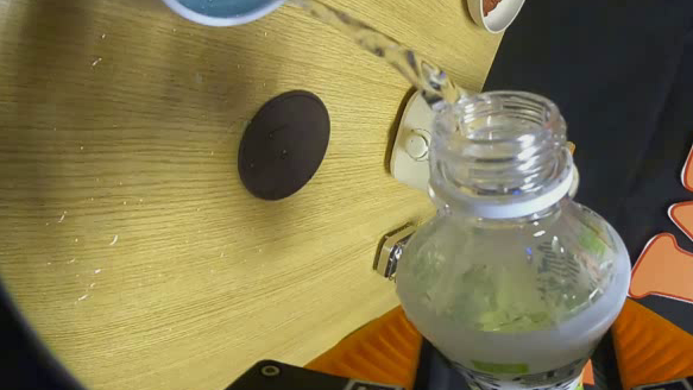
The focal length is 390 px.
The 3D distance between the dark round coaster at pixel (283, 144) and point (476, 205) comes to 27 centimeters.
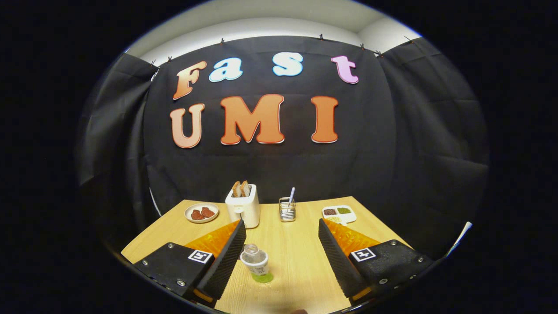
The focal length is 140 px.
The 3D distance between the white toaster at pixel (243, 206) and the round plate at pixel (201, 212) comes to 31 centimeters.
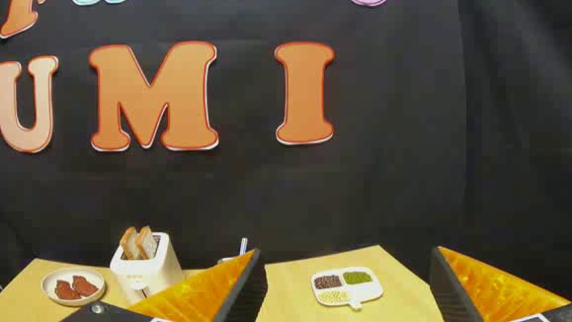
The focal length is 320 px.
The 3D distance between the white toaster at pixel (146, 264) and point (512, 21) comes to 120 centimeters.
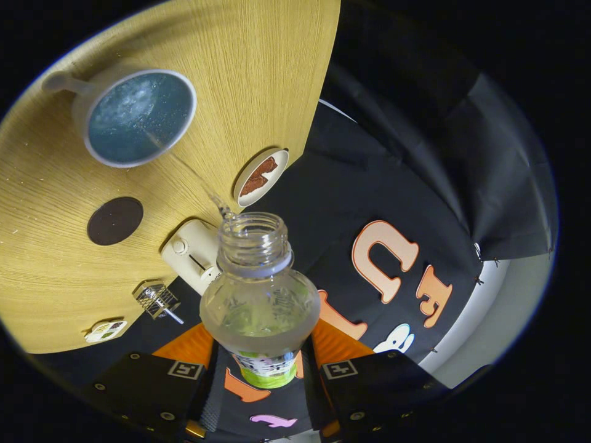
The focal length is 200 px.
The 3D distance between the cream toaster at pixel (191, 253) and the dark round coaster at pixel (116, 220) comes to 16 centimeters.
